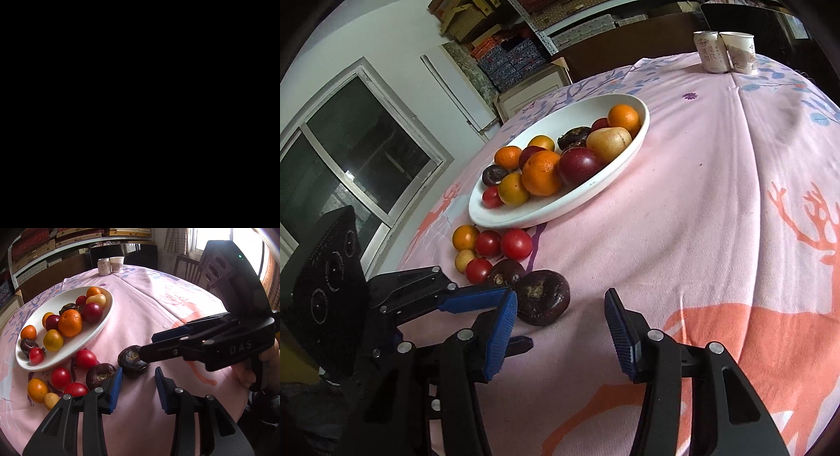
the big dark fruit @ (543, 299) distance from viewpoint = 5.3 inches.
real distance the big dark fruit @ (543, 299) to the point at (430, 333) = 6.8 inches.
d(the white plate @ (587, 189), the pink-clothed desk @ (700, 210)) = 3.4 inches.
distance camera to the pink-clothed desk @ (700, 210) = 5.1 inches.
